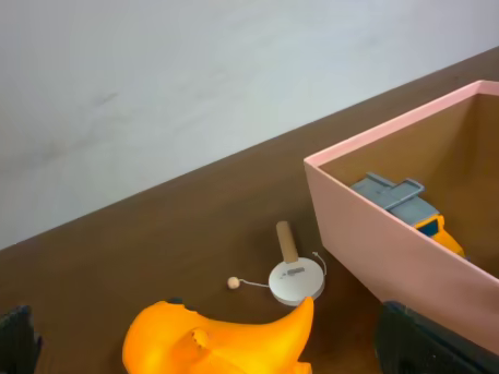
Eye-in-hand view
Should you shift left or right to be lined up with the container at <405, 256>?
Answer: Looks like right.
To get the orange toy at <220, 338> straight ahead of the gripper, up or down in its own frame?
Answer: It's down.
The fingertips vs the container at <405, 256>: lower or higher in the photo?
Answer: In the photo, the fingertips appear lower than the container at <405, 256>.
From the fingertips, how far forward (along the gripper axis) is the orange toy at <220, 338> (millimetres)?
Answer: Still 96 mm.
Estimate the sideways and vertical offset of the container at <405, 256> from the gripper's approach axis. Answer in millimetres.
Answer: Move the gripper 124 mm right and 60 mm down.
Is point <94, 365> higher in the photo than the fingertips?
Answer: No.
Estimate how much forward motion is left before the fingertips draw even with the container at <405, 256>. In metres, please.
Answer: Approximately 0.113 m.
